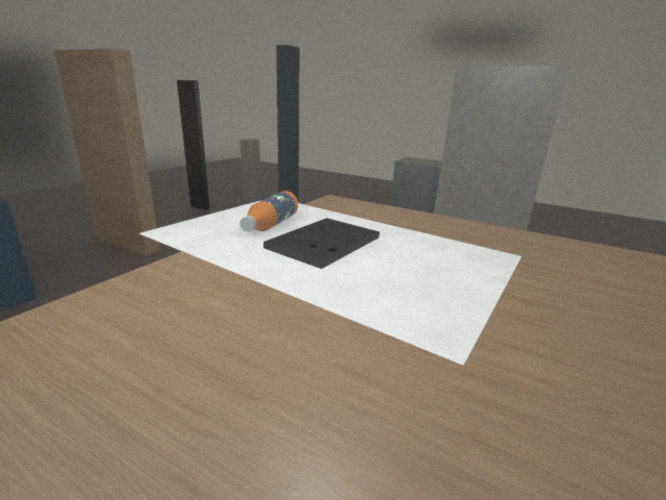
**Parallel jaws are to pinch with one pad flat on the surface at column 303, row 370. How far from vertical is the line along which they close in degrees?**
0

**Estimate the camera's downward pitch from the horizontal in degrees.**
23

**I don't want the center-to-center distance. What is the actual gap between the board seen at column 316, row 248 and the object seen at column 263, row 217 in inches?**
1.8

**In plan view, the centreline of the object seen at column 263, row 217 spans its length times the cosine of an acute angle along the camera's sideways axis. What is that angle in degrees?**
70

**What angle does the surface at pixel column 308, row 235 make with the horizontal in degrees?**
0

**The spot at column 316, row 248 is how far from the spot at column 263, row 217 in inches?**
5.8

